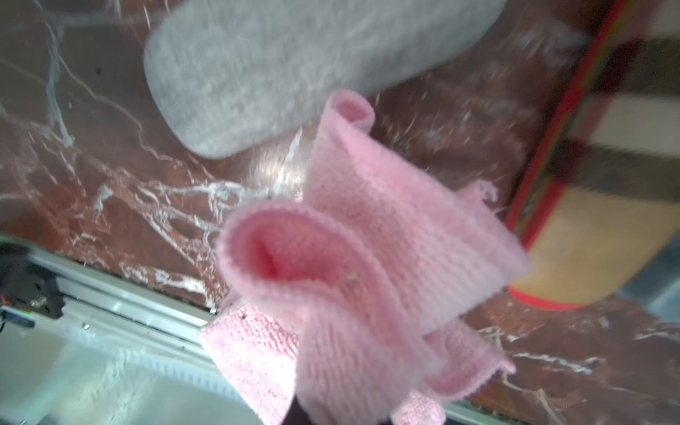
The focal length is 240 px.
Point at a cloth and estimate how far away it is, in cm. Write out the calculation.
Pixel: (593, 217)
Endpoints: (593, 42), (593, 302)
Size in the image = 302 - 42 = 260 px
Physical size ≈ 11.5 cm
Depth = focal length * physical size / size in the image = 240 * 11.5 / 260 = 10.6 cm
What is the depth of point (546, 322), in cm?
17.5
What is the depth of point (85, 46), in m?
0.148
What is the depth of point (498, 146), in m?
0.131
